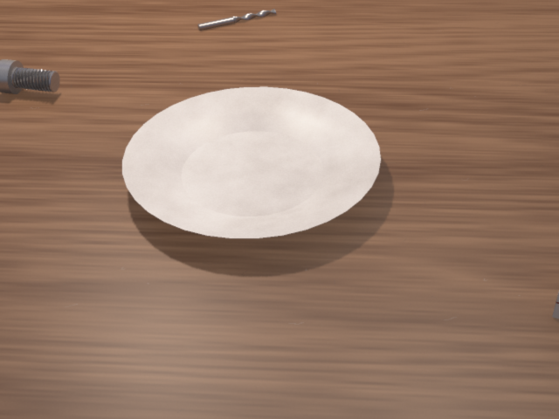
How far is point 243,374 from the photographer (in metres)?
0.401

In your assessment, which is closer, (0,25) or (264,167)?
(264,167)

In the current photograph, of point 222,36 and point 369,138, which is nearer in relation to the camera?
point 369,138

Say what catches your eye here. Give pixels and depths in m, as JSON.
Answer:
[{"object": "plate", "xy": [251, 162], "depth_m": 0.530}, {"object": "bolt", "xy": [26, 78], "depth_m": 0.596}]

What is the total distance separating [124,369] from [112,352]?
1.4 centimetres

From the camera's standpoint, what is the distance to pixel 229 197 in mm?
503

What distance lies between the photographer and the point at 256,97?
0.571 metres

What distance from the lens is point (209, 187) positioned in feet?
1.677

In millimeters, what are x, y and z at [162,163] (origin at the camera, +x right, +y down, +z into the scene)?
(-75, -29, 521)

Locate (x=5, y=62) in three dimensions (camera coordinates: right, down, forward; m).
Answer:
(-0.200, -0.107, 0.597)

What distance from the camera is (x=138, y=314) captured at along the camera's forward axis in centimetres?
43.4

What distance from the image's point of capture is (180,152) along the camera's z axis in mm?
536

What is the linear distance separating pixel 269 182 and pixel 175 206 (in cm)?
6.4

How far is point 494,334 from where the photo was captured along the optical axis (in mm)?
418

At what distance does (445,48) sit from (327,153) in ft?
0.591

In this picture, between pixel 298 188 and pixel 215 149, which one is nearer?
pixel 298 188

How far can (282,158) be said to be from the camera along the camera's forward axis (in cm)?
53.3

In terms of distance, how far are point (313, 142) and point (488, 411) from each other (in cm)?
22.6
